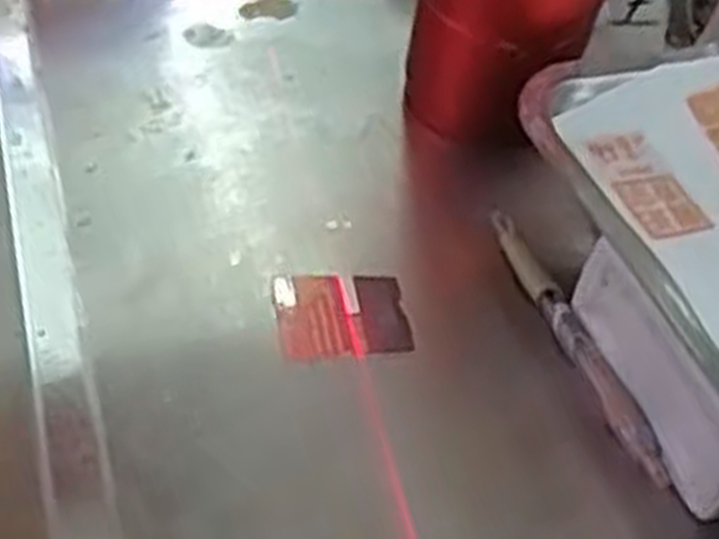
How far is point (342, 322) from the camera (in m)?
0.46
